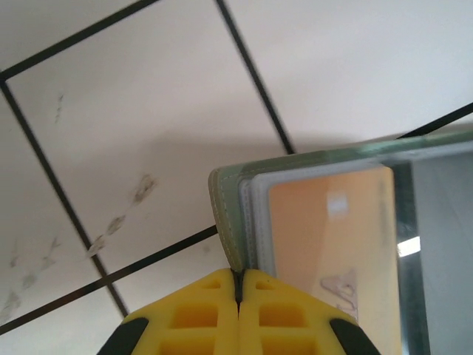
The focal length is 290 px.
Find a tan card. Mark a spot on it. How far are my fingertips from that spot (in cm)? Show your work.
Where the fingertips would meet: pixel (239, 285), depth ≈ 9.4 cm
Tan card: pixel (334, 225), depth ≈ 11.6 cm
Forward = object depth - fingertip depth = 11.6 - 9.4 = 2.2 cm
Right of the fingertips ≈ 3.8 cm
Down from the fingertips ≈ -1.6 cm
Distance = √(forward² + right² + down²) = √(2.2² + 3.8² + (-1.6)²) = 4.7 cm
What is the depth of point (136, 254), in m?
0.132
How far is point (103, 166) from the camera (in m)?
0.128
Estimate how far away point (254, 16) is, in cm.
12.2
